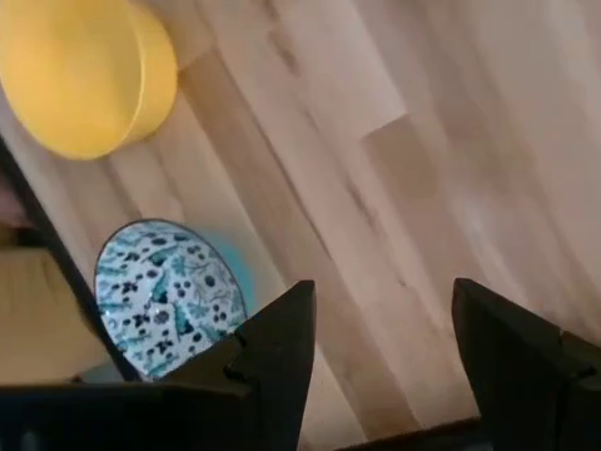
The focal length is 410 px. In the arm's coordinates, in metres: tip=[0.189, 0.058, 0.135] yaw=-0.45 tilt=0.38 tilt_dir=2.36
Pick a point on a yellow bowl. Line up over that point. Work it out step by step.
Yellow bowl: pixel (85, 60)
Going straight down, the gripper lands at: (458, 204)
Error right in the image ~ -0.269 m
Error up in the image ~ 0.092 m
Image right, in the arm's axes = (cos(yaw), sin(yaw)) = (cos(-0.45), sin(-0.45)) = (0.900, -0.435)
Image up, in the arm's axes = (-sin(yaw), cos(yaw)) = (0.435, 0.900)
Move = error right * image right + error up * image up = -0.269 * (0.900, -0.435) + 0.092 * (0.435, 0.900) = (-0.202, 0.200) m
Target = tip + move = (0.189, 0.058) + (-0.202, 0.200) = (-0.013, 0.258) m
Distance to move = sqrt((-0.202)**2 + 0.200**2) = 0.284 m
Lined up already (within 0.02 m)? 0.284 >= 0.02, so no
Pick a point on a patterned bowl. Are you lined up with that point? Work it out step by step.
Patterned bowl: pixel (169, 295)
Going straight down, the gripper lands at: (458, 204)
Error right in the image ~ -0.192 m
Error up in the image ~ -0.072 m
Image right, in the arm's axes = (cos(yaw), sin(yaw)) = (cos(-0.45), sin(-0.45)) = (0.900, -0.435)
Image up, in the arm's axes = (-sin(yaw), cos(yaw)) = (0.435, 0.900)
Move = error right * image right + error up * image up = -0.192 * (0.900, -0.435) + (-0.072) * (0.435, 0.900) = (-0.204, 0.019) m
Target = tip + move = (0.189, 0.058) + (-0.204, 0.019) = (-0.015, 0.077) m
Distance to move = sqrt((-0.204)**2 + 0.019**2) = 0.205 m
Lined up (within 0.02 m)? 0.205 >= 0.02, so no
